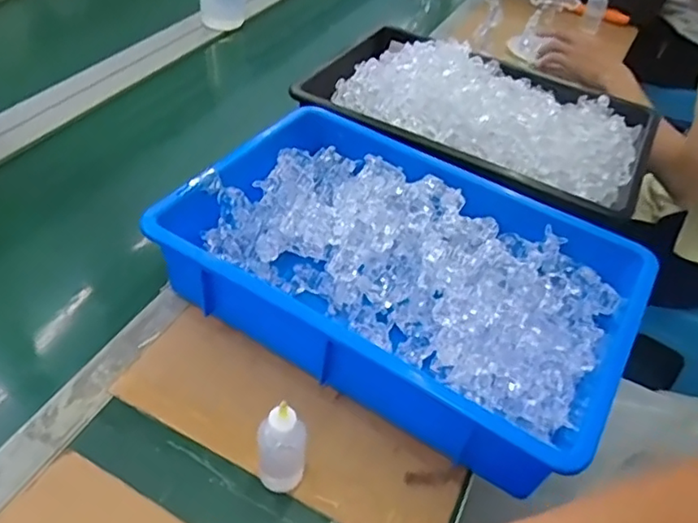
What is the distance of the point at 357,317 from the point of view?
55.5cm

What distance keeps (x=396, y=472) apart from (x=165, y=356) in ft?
0.744

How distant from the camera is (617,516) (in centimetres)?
34.5

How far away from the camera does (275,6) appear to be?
1127 millimetres

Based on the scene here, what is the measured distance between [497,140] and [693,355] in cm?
69.1

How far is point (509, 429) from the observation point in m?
0.421

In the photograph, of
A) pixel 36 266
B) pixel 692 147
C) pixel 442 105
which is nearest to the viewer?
pixel 442 105

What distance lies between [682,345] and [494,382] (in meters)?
0.767

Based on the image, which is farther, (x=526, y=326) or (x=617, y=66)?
(x=617, y=66)

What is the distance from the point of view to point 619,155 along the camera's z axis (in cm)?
68.8

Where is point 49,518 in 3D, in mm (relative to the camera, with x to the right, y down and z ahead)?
(-214, 184, 426)

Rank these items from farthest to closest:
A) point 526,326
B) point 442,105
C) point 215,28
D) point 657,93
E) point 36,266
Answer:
point 657,93 → point 215,28 → point 36,266 → point 442,105 → point 526,326

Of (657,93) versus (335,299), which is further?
(657,93)

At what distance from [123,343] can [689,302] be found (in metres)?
0.912

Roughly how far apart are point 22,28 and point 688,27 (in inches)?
63.41

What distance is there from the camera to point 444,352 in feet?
1.693

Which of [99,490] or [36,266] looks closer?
[99,490]

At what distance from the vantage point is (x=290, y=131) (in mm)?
676

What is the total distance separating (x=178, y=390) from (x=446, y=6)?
3.950ft

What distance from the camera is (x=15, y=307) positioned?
93.8 centimetres

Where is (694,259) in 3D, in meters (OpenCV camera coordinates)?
(0.589, -0.003, 1.017)

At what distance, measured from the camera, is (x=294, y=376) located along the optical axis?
1.751 ft

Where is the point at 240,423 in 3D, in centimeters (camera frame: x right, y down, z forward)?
(-9.0, 13.5, 49.7)
